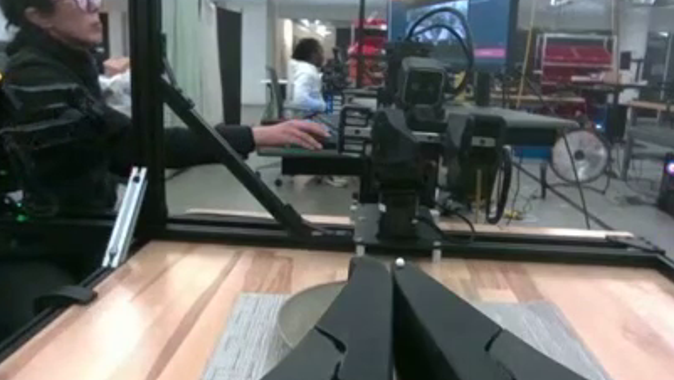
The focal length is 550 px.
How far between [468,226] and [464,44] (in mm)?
563

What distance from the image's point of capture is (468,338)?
0.237 feet

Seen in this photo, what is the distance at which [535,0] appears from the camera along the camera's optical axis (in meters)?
4.748

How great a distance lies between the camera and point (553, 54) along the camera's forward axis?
4690 mm

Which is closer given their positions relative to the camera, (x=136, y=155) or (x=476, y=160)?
(x=476, y=160)

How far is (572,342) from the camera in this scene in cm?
54.8

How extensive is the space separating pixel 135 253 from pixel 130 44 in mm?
280

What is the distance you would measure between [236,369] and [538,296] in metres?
0.374

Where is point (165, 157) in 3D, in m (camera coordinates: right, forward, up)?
(-0.246, 0.784, 0.047)

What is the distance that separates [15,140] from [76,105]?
0.440 feet

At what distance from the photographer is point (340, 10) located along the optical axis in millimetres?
5025

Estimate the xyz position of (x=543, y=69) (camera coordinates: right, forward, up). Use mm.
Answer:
(1793, 4711, 1041)

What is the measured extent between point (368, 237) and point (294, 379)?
71.5 cm

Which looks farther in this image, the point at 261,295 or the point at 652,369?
the point at 261,295

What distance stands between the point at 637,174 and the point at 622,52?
1.098 m

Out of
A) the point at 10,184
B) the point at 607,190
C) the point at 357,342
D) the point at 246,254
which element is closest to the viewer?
the point at 357,342

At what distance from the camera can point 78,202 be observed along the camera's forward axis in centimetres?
85.5

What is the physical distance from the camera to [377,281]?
0.095 metres

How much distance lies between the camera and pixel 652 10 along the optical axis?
4812 mm

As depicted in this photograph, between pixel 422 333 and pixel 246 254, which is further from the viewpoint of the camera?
pixel 246 254

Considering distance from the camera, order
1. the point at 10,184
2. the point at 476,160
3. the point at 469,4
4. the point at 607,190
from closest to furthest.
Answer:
1. the point at 476,160
2. the point at 10,184
3. the point at 469,4
4. the point at 607,190

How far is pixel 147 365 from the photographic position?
47.5cm

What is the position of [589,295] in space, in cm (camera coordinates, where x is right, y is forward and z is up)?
(30.8, 66.4, -12.8)
